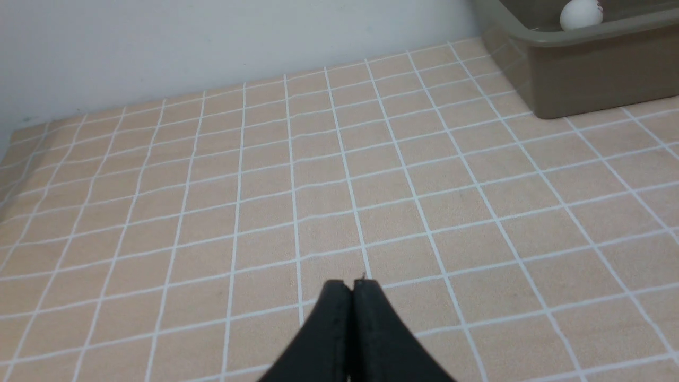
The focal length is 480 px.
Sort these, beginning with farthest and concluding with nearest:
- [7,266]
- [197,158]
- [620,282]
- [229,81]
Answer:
[229,81] → [197,158] → [7,266] → [620,282]

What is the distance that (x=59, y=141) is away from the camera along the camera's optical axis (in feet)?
1.73

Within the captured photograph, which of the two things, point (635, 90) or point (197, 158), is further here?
point (197, 158)

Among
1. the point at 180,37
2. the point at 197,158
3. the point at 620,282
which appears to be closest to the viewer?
the point at 620,282

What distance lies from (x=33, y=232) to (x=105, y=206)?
0.203 feet

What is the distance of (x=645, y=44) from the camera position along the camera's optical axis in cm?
35.0

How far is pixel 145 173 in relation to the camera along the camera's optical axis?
17.82 inches

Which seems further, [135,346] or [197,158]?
[197,158]

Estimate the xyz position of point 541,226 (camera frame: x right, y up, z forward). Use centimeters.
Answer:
(13.5, -2.0, 32.6)

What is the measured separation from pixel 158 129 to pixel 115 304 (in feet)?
0.76

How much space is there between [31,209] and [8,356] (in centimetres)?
16.7

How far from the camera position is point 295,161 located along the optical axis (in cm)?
42.8

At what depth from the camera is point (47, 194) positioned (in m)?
0.45

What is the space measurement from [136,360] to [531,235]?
0.871 ft

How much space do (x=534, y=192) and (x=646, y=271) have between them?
0.09 m

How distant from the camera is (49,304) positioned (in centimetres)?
34.5

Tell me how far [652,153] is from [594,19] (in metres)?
0.20

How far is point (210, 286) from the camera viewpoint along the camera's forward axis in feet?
1.09

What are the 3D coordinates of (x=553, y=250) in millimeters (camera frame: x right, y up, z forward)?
(136, -34, 309)

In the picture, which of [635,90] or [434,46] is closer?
[635,90]

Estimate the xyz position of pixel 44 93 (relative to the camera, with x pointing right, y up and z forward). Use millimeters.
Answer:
(-346, 121, 560)

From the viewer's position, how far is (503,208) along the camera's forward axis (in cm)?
34.3

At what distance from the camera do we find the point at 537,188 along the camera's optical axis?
35.3 cm
